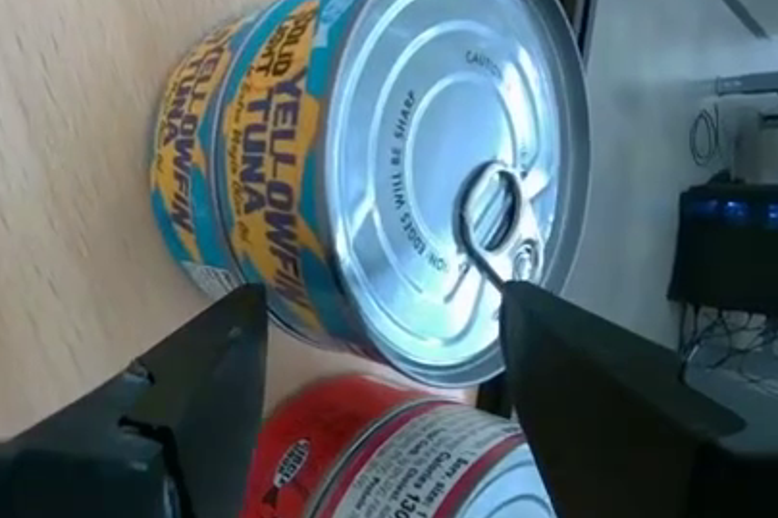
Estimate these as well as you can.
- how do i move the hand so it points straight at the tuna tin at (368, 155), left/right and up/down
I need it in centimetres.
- I'd say 0.2 cm left and 2.5 cm up.
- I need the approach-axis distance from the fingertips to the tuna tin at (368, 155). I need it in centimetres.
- 1.3 cm ahead.
